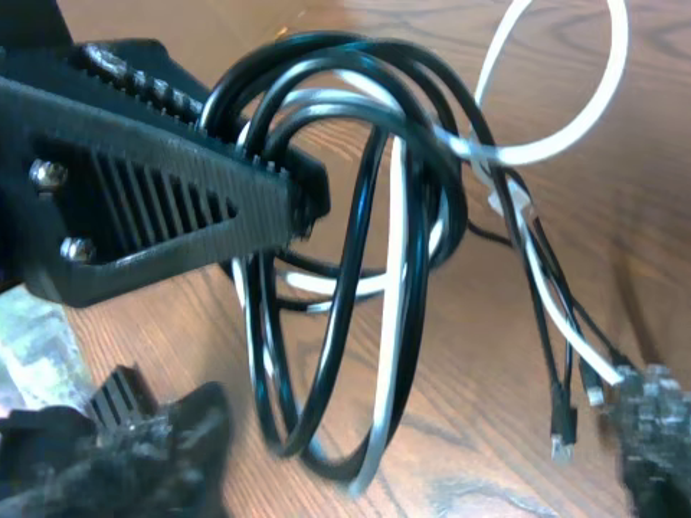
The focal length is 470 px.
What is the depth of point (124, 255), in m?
0.125
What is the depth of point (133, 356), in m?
0.627
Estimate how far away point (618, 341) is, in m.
0.338
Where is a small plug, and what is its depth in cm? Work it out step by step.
Position in the image: (562, 410)
Edge pixels: (564, 389), (564, 462)
Size in pixels = 462 − 389 = 73 px
Real size ≈ 4.9 cm
Distance from the camera = focal length × real size ÷ size in pixels = 470 × 4.9 ÷ 73 = 31.5 cm
